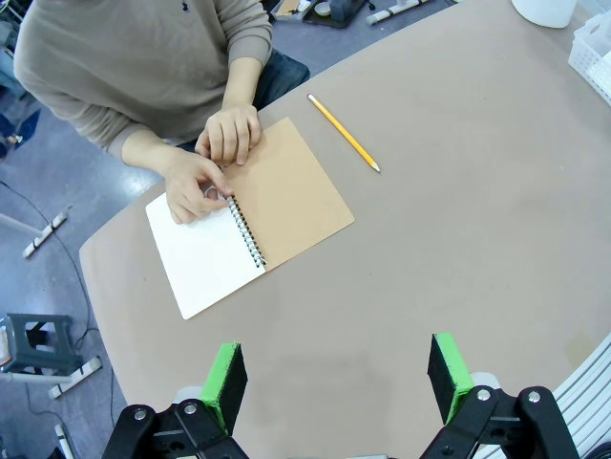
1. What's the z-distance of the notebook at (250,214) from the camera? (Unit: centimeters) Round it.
49 centimeters.
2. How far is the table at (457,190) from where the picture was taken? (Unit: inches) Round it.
17 inches.
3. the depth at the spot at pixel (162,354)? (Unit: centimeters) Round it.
46 centimeters.
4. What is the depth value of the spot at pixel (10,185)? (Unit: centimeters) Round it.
214 centimeters.
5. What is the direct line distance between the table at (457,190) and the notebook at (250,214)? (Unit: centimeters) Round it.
29 centimeters.
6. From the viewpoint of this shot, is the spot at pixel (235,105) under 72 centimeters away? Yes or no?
Yes.
